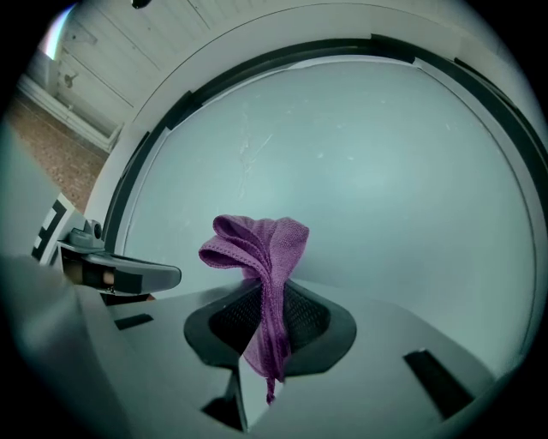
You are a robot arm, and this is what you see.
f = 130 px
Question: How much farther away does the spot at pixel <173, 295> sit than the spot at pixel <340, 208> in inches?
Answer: 2.2 inches

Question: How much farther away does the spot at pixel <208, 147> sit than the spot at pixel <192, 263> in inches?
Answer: 4.7 inches

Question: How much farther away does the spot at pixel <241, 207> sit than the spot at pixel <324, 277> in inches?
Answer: 3.0 inches

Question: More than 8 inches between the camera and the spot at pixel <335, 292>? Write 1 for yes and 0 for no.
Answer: 0

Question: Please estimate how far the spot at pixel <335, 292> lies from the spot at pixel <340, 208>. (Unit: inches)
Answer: 4.2 inches

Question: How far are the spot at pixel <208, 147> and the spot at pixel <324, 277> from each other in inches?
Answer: 17.3 inches

